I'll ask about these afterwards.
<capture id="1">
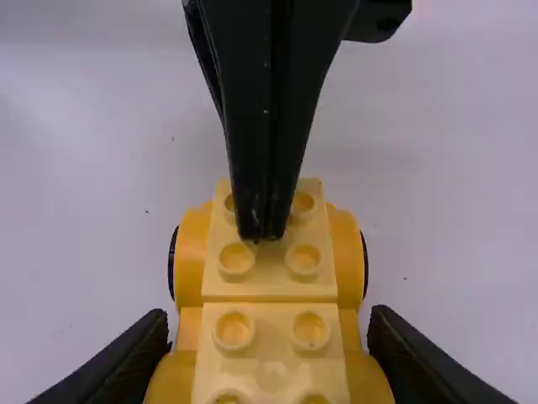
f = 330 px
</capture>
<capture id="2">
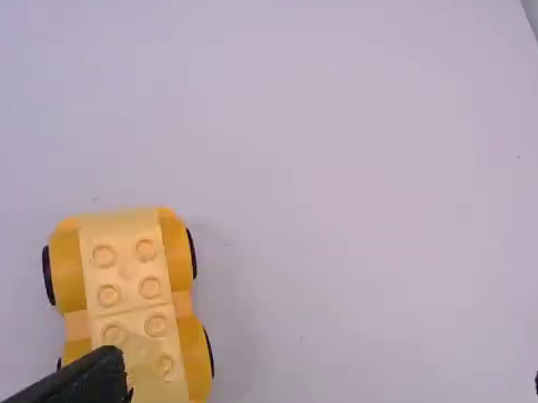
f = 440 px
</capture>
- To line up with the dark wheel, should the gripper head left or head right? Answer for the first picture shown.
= left
